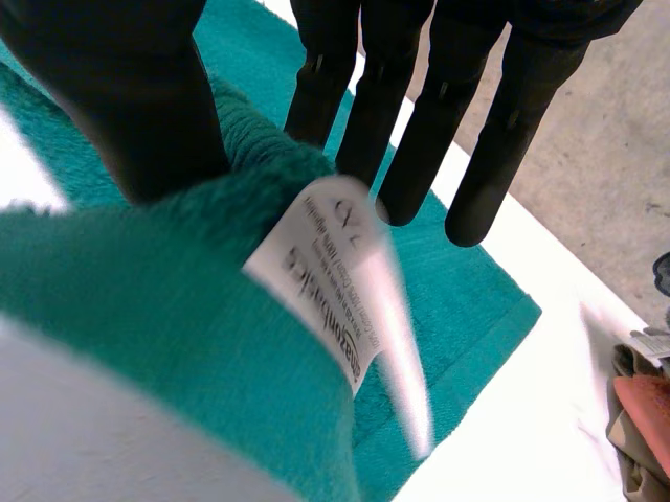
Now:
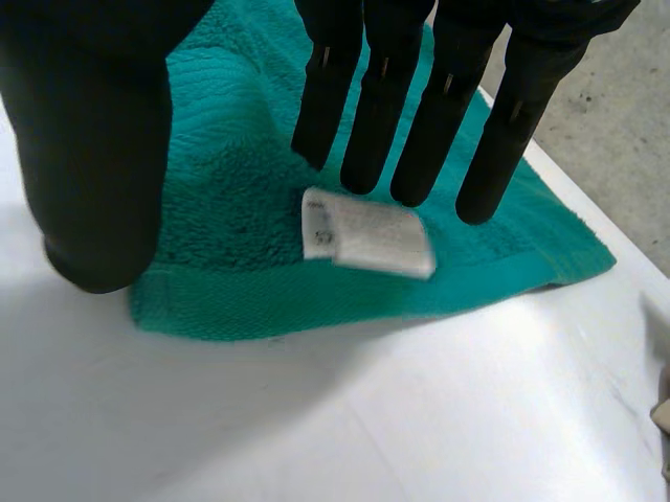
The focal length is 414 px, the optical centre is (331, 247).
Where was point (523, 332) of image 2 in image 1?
[503, 390]
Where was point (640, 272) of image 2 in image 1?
[576, 279]
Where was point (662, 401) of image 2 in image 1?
[612, 416]
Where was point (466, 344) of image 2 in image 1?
[464, 425]
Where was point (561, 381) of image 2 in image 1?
[539, 429]
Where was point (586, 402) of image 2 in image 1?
[560, 443]
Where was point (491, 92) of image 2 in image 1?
hidden
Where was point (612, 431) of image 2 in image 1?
[583, 465]
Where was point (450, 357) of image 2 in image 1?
[455, 444]
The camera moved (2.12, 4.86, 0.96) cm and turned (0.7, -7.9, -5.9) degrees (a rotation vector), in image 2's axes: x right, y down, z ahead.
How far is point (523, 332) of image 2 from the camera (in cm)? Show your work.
Match in image 1: (503, 390)
Lens distortion: small
Corrected for the turn = (503, 390) rotated by (-0.7, 7.9, 5.9) degrees = (558, 427)
Disparity in y = 427 − 332 = 95 px
Pixels from centre = 427 − 247 = 180 px
Depth = (focal length × move down − pixels from centre × move ahead) ÷ disparity = (414 × 4.86 − 180 × 0.96) ÷ 95 = (2012.04 − 172.8) ÷ 95 = 1839.24 ÷ 95 = 19.4 cm
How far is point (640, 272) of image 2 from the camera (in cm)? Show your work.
Match in image 1: (576, 279)
Lens distortion: small
Corrected for the turn = (576, 279) rotated by (-0.7, 7.9, 5.9) degrees = (655, 318)
Disparity in y = 318 − 272 = 46 px
Pixels from centre = 318 − 247 = 71 px
Depth = (focal length × move down − pixels from centre × move ahead) ÷ disparity = (414 × 4.86 − 71 × 0.96) ÷ 46 = (2012.04 − 68.16) ÷ 46 = 1943.88 ÷ 46 = 42.3 cm
